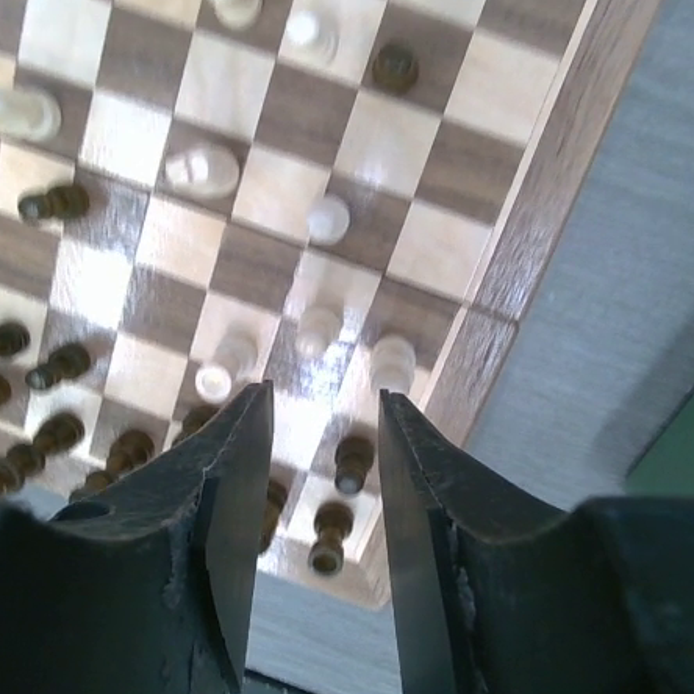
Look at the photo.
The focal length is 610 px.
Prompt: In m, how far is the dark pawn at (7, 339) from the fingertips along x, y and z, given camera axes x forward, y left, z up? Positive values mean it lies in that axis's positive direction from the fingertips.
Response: 0.090, 0.126, 0.015

